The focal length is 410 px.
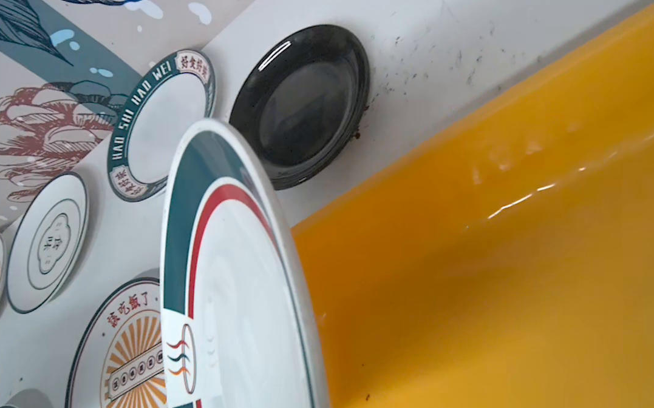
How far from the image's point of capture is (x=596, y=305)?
0.679 ft

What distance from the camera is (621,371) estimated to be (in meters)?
0.192

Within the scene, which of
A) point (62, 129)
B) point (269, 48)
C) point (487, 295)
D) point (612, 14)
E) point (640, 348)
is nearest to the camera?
point (640, 348)

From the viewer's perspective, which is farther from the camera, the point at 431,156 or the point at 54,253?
the point at 54,253

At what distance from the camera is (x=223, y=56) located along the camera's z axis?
0.489 metres

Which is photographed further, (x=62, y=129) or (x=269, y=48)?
(x=62, y=129)

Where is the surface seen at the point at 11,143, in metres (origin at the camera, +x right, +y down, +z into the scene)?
(-0.430, -0.075, 0.570)

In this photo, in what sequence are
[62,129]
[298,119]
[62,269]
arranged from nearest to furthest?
[298,119] < [62,269] < [62,129]

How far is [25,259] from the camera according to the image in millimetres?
565

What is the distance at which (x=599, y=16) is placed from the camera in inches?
10.64

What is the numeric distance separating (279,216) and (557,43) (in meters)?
0.266

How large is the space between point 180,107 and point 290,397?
424 mm

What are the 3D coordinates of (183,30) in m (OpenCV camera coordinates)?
(-0.174, -0.194, 0.518)

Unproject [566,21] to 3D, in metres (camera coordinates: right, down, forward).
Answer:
(0.159, -0.112, 0.281)

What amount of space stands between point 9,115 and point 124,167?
0.182 m

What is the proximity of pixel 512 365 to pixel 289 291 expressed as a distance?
18.1cm

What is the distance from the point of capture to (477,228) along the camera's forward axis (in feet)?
0.828

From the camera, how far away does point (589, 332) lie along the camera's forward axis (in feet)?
0.669

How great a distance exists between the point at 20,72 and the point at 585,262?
60.9cm

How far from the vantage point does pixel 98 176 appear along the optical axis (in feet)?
1.813

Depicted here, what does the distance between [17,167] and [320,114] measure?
0.500m

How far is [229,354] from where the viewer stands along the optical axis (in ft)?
0.585

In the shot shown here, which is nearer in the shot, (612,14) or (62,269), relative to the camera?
(612,14)
